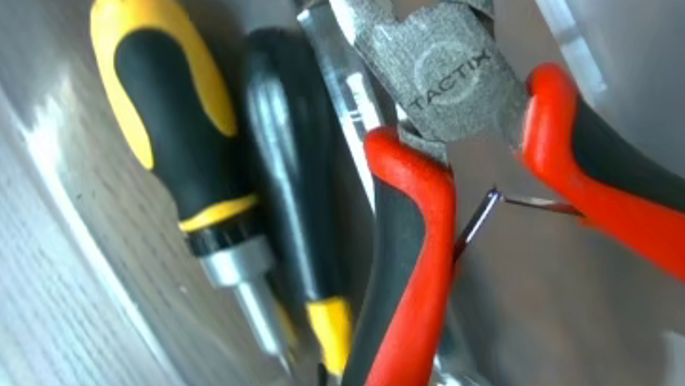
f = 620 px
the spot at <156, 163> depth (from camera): 166 millimetres
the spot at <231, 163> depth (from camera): 169 millimetres
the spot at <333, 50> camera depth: 174 millimetres
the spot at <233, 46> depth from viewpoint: 187 millimetres
